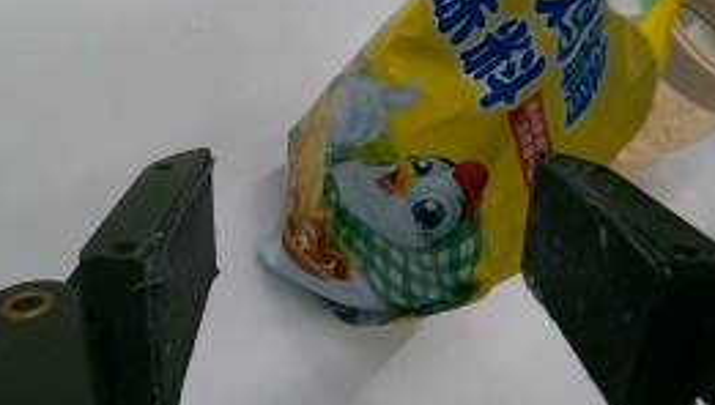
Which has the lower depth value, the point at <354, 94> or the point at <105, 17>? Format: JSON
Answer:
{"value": "point at <354, 94>"}
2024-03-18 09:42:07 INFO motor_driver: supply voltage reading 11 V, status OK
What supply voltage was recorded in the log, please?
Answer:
11 V
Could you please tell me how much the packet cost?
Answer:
I can't tell its price from the photo.
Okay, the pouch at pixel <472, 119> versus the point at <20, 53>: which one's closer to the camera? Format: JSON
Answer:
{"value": "pouch at pixel <472, 119>"}
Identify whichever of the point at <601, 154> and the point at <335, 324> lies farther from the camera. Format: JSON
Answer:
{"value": "point at <335, 324>"}
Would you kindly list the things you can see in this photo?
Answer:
There is a yellow packet with a cartoon bird on it, two dark gripper fingers, and part of a round container with something grainy and tan, all on or above a white surface.
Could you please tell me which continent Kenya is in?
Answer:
Kenya is in Africa.
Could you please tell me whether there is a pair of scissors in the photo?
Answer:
No, there isn't.
